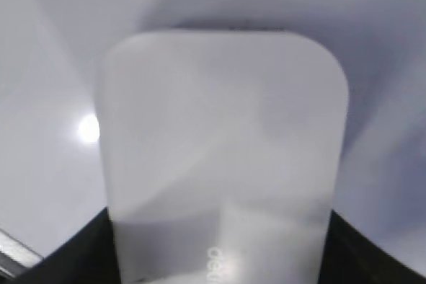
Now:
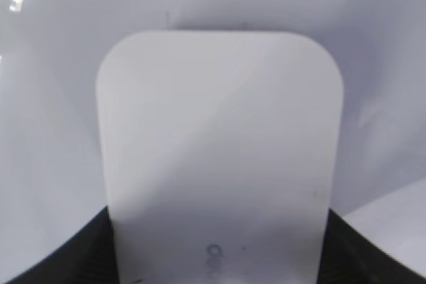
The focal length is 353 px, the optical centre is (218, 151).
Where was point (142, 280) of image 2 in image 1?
moved
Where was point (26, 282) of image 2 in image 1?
on the gripper
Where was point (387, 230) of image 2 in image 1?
out of view
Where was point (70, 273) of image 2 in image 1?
on the gripper
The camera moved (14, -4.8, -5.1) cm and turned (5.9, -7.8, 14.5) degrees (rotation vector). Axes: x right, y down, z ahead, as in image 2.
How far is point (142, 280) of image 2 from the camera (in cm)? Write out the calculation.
Same point in image 1: it moved, so can't triangulate
Depth ≈ 10.9 cm
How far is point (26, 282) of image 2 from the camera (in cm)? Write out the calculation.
Same point in image 1: it moves with the camera, so can't triangulate
Depth ≈ 7.4 cm
